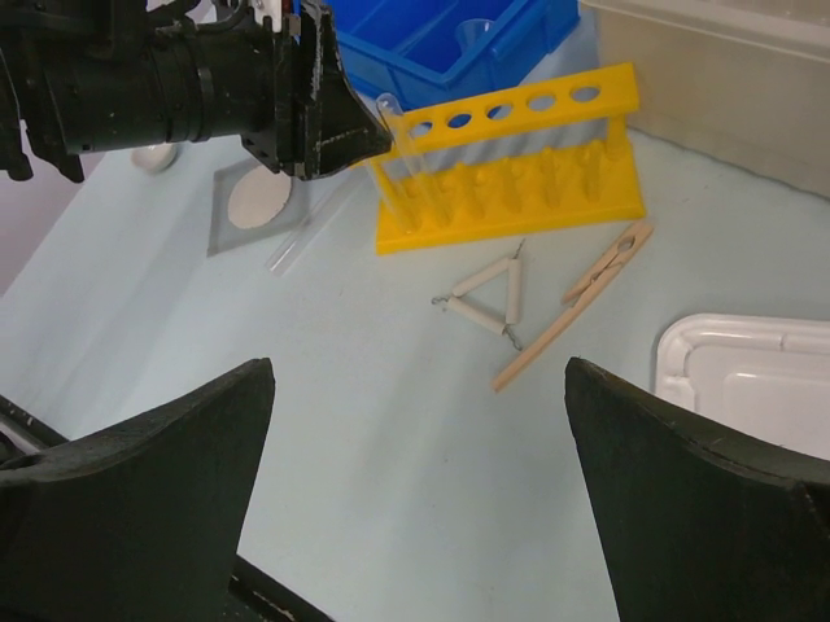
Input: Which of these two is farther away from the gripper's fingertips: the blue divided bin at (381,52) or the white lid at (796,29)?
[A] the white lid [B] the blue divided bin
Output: [B] the blue divided bin
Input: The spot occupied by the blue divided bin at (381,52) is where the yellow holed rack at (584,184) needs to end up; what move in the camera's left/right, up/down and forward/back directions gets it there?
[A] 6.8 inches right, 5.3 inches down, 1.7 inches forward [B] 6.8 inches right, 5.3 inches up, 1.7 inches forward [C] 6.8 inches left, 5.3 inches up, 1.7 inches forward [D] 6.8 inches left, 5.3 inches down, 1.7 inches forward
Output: [C] 6.8 inches left, 5.3 inches up, 1.7 inches forward
